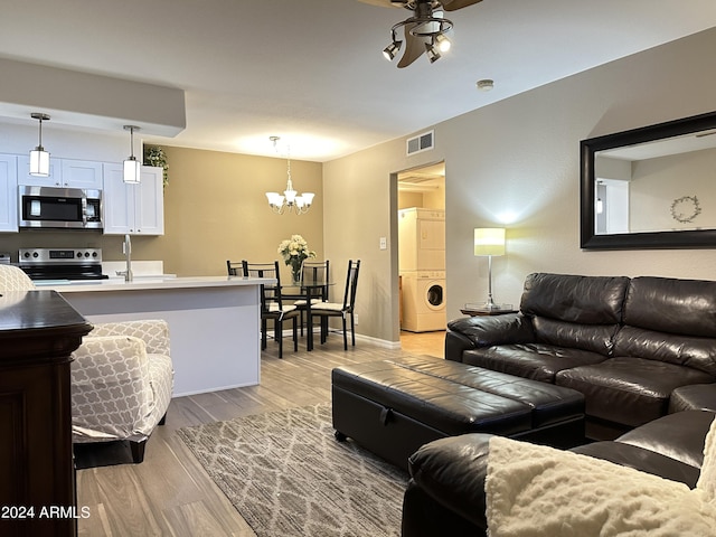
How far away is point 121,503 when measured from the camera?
86.6 inches

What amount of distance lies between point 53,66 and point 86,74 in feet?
0.72

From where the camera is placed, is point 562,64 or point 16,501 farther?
point 562,64

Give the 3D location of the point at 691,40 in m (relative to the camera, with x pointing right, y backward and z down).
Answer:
(2.16, -3.16, -1.47)

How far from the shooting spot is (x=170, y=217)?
620 centimetres

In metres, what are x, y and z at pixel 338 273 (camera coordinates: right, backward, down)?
(-0.29, -7.12, 0.07)

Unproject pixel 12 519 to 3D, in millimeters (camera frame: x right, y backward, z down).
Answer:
(-685, -970, 498)

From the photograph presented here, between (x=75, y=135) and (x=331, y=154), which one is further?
(x=331, y=154)

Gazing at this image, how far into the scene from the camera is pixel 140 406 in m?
2.45

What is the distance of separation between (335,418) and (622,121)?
2.92 metres

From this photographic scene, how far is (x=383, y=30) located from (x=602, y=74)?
5.89 ft

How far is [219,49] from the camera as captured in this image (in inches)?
129

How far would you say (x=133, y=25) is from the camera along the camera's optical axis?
291 cm

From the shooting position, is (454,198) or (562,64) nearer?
(562,64)

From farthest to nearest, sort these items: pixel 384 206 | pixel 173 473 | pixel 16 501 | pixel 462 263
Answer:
1. pixel 384 206
2. pixel 462 263
3. pixel 173 473
4. pixel 16 501

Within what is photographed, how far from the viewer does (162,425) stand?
3.23 metres

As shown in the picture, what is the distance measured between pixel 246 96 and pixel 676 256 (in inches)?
140

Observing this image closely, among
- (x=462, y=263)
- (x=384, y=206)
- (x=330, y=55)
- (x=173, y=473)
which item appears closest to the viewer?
(x=173, y=473)

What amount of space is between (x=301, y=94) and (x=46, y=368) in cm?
367

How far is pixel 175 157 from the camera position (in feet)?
20.4

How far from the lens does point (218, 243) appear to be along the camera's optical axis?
6.55 meters

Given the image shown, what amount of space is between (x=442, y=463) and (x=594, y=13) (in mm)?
2883

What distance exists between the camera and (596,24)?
2.99 metres
